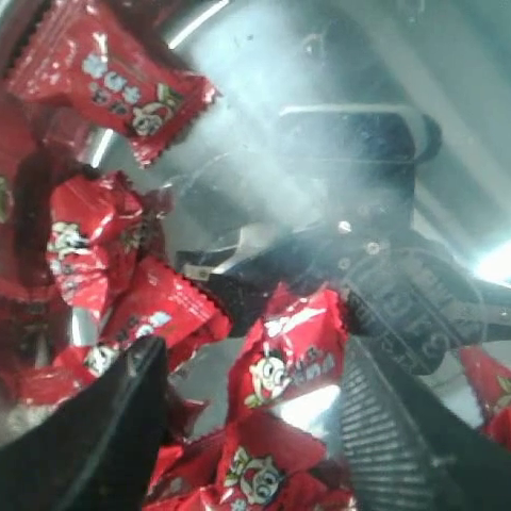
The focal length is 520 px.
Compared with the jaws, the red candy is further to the left in the image.
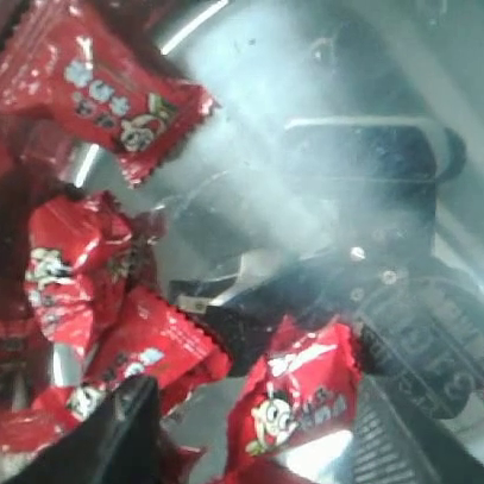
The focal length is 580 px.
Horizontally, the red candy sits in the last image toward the left.
